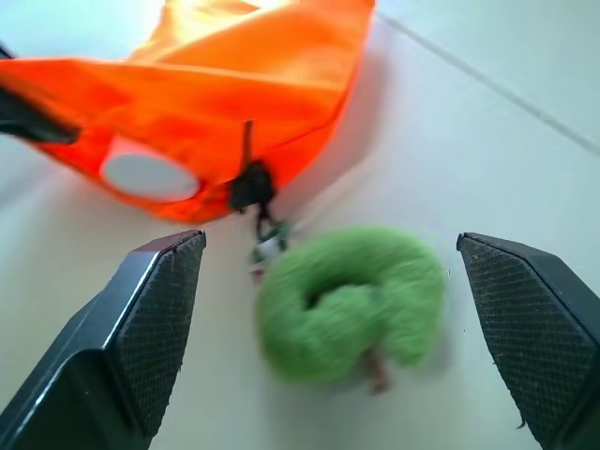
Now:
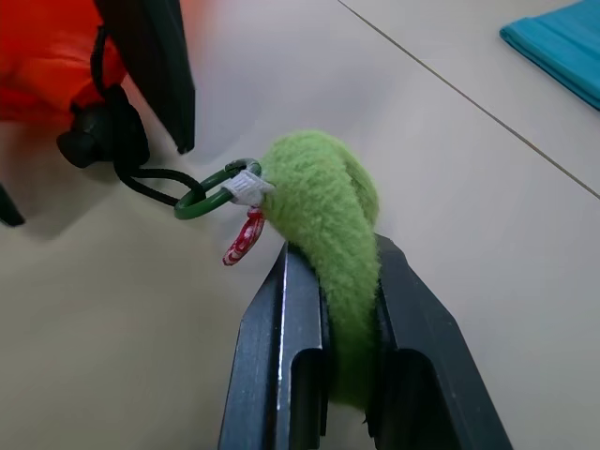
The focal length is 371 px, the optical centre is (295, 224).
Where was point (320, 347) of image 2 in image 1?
on the gripper
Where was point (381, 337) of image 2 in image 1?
on the gripper
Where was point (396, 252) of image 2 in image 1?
on the gripper
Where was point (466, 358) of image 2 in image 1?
on the gripper
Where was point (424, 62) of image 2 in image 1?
out of view
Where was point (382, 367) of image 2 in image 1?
on the gripper
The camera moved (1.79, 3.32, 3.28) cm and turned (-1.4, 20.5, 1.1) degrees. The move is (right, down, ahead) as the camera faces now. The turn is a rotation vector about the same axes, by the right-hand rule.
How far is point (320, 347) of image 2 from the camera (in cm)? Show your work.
Same point in image 1: it moves with the camera, so can't triangulate
Depth ≈ 5.7 cm
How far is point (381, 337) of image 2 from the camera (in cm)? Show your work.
Same point in image 1: it moves with the camera, so can't triangulate
Depth ≈ 6.0 cm
